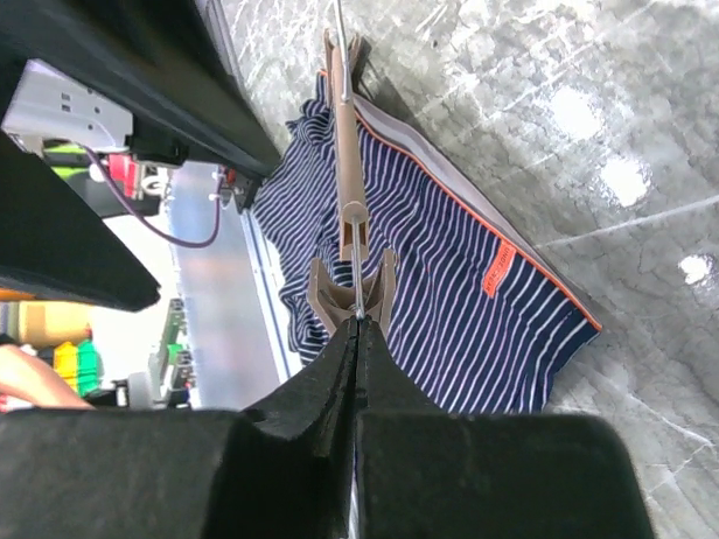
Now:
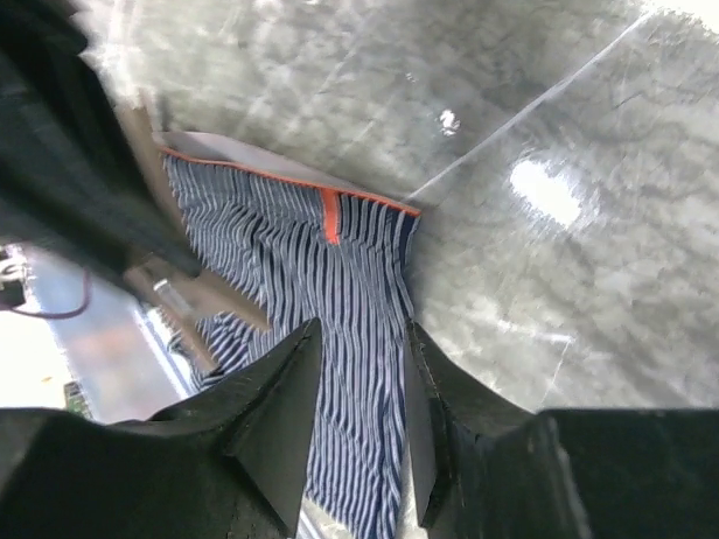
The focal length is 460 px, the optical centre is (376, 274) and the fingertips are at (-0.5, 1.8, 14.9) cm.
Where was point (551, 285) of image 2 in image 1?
[705, 379]
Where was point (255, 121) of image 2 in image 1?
[425, 120]
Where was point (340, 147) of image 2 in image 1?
[506, 170]
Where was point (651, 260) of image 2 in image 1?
out of view
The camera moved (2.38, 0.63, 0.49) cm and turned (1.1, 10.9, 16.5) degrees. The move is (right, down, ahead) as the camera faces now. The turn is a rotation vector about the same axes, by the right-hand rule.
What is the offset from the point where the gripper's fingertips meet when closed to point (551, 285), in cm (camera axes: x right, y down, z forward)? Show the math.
Match in image 1: (705, 379)
Lens distortion: small
Without the rotation = (705, 379) rotated by (-1.1, -10.9, -16.5) degrees = (604, 300)
Shift in x = 604 - 551 = 53 px
Pixels from centre = 604 - 376 = 228 px
Depth = (focal length * move right - pixels from centre * move ahead) / shift = (460 * 2.38 - 228 * 0.49) / 53 = (1094.8 - 111.72) / 53 = 983.08 / 53 = 18.5 cm
Right of the camera = (x - centre x) * depth / focal length = (551 - 376) * 18.5 / 460 = 7.0 cm
Down from the camera = (y - centre y) * depth / focal length = (285 - 274) * 18.5 / 460 = 0.4 cm
From the fingertips = (right, down, depth) - fingertips = (7.0, 0.4, 18.5) - (-0.5, 1.8, 14.9) = (7.5, -1.4, 3.6) cm
Would closing now pinch that exact spot? no
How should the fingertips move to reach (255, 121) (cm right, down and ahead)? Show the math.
Match in image 1: (425, 120)
Lens distortion: small
Without the rotation = (425, 120) rotated by (-1.1, -10.9, -16.5) degrees = (294, 134)
Shift in x = 294 - 255 = 39 px
Pixels from centre = 294 - 376 = -82 px
Depth = (focal length * move right - pixels from centre * move ahead) / shift = (460 * 2.38 - (-82) * 0.49) / 39 = (1094.8 - (-40.18)) / 39 = 1134.98 / 39 = 29.1 cm
Right of the camera = (x - centre x) * depth / focal length = (255 - 376) * 29.1 / 460 = -7.7 cm
Down from the camera = (y - centre y) * depth / focal length = (121 - 274) * 29.1 / 460 = -9.7 cm
From the fingertips = (right, down, depth) - fingertips = (-7.7, -9.7, 29.1) - (-0.5, 1.8, 14.9) = (-7.2, -11.5, 14.2) cm
Would closing now pinch that exact spot? no
